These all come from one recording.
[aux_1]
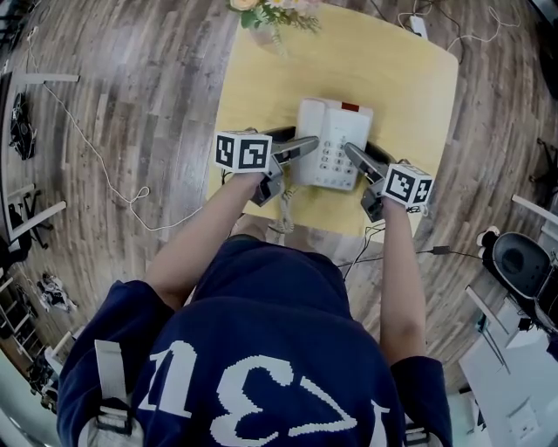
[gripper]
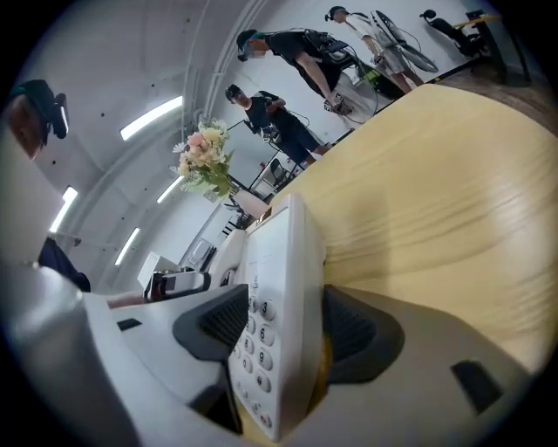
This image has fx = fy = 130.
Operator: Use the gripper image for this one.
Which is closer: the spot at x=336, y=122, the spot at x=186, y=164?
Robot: Going with the spot at x=186, y=164.
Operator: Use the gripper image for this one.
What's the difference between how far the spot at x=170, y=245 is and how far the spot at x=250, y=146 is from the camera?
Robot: The gap is 2.27 meters.
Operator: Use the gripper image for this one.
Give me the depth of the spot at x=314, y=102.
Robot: Approximately 2.06 meters.
